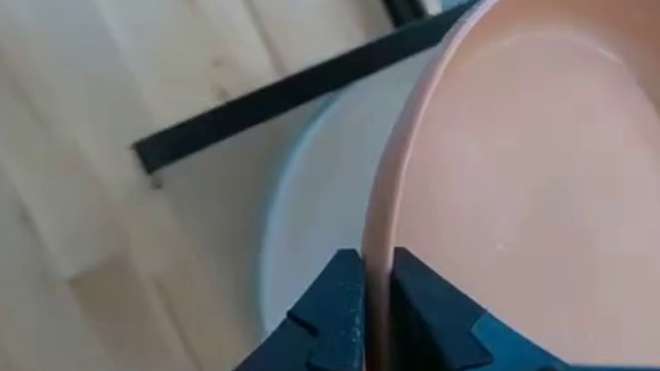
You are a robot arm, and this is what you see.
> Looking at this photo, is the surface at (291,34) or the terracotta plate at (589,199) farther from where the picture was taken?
surface at (291,34)
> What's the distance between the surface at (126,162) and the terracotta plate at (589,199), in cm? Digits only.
27.1
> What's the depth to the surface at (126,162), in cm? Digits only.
33.1
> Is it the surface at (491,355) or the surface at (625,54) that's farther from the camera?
surface at (625,54)
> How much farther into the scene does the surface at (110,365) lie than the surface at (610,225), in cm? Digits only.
15.8
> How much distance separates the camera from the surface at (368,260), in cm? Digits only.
9.8
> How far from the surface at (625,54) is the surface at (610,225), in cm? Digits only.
5.5
